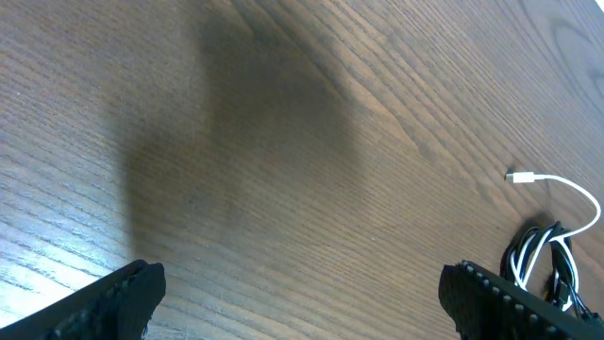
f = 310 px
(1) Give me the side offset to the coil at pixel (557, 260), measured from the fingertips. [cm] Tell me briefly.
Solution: Approximately 27.9 centimetres right.
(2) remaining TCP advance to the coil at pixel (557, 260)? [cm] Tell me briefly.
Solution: Something like 18.7 centimetres.
